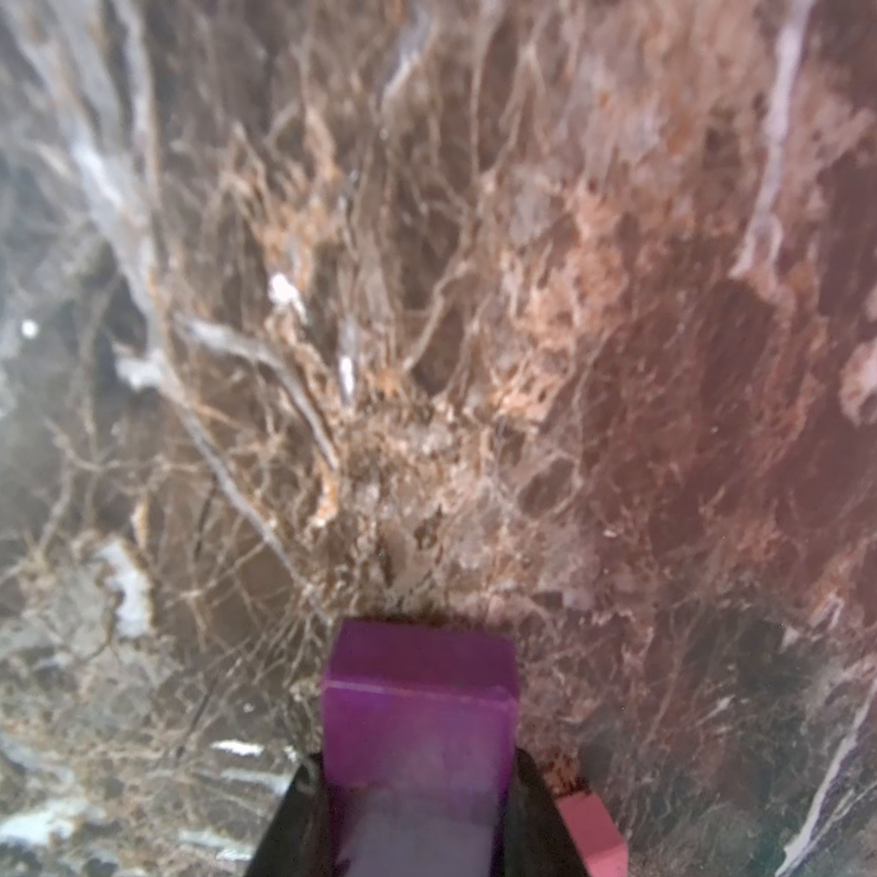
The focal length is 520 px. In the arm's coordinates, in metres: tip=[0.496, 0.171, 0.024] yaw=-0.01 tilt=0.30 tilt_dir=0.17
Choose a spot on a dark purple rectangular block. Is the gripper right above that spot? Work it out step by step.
Dark purple rectangular block: pixel (418, 700)
Where the gripper would land: (410, 774)
Gap right in the picture ≈ -0.002 m
Gap up in the picture ≈ 0.027 m
Picture right, in the arm's axes = (cos(yaw), sin(yaw)) = (cos(-0.01), sin(-0.01)) = (1.000, -0.010)
Picture up, in the arm's axes = (-sin(yaw), cos(yaw)) = (0.010, 1.000)
Move = gap right × picture right + gap up × picture up = -0.002 × (1.000, -0.010) + 0.027 × (0.010, 1.000) = (-0.002, 0.027) m
New position = tip + move = (0.496, 0.171) + (-0.002, 0.027) = (0.494, 0.198) m
Length of the move = √((-0.002)² + 0.027²) = 0.027 m
Lined up (within 0.02 m)? 0.027 ≥ 0.02, so no
